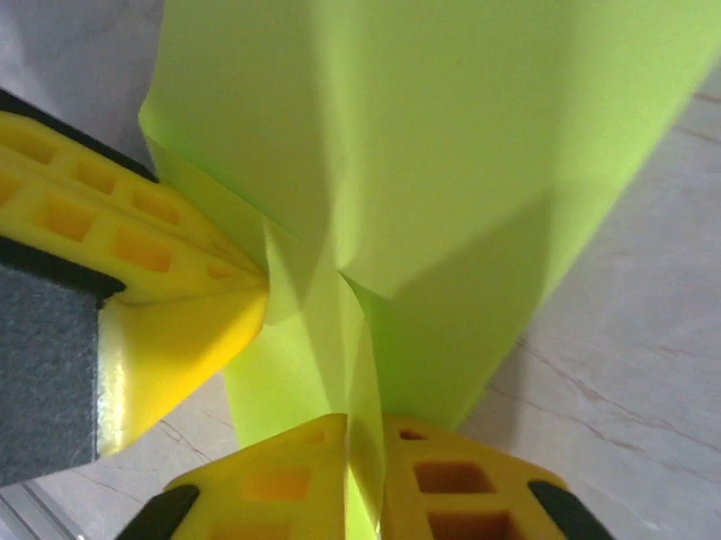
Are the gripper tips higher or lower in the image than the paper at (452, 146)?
Lower.
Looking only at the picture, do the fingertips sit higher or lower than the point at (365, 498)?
Higher.
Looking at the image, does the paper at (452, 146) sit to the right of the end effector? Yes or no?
Yes.
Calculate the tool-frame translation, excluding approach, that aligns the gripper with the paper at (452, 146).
0.014 m right, 0.059 m up.
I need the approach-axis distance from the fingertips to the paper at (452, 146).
Approx. 0.006 m.
